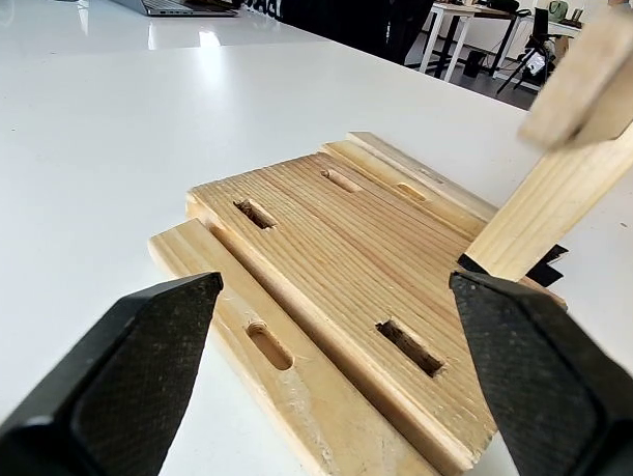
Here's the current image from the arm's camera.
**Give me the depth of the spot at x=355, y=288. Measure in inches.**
Estimated at 7.0 inches.

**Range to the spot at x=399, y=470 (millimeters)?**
Around 113 millimeters.

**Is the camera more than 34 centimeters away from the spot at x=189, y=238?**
no

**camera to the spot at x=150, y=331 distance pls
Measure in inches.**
Roughly 2.6 inches.

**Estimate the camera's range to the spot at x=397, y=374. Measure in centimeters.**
The spot at x=397, y=374 sits about 13.9 centimeters away.

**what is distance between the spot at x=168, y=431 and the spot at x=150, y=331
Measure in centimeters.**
It's about 2.4 centimeters.

